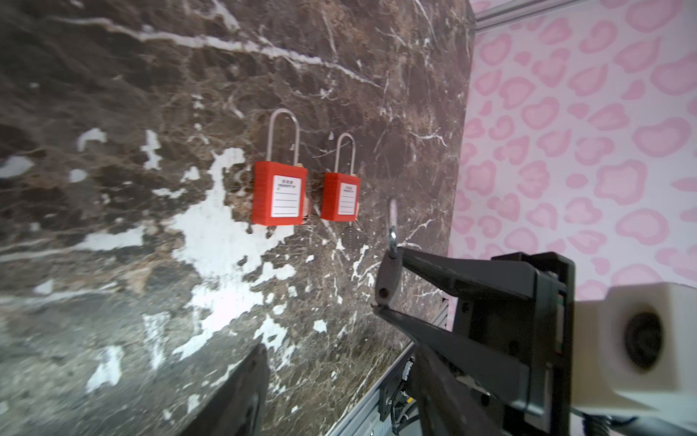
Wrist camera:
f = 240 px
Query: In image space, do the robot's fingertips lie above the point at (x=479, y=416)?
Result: Yes.
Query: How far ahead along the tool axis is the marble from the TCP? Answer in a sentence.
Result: Projected onto the approach axis, the distance from the fingertips to the marble comes to 5.4 cm.
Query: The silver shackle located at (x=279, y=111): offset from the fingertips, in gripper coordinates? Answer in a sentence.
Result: The TCP reaches the silver shackle located at (x=279, y=111) after a tool-frame translation of 4.3 cm left, 7.2 cm up and 14.2 cm forward.
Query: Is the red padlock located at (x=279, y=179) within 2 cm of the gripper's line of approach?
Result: no
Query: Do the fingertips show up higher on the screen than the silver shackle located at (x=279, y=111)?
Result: No.
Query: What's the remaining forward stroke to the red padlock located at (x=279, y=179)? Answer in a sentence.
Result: The approach-axis offset between the TCP and the red padlock located at (x=279, y=179) is 11.8 cm.
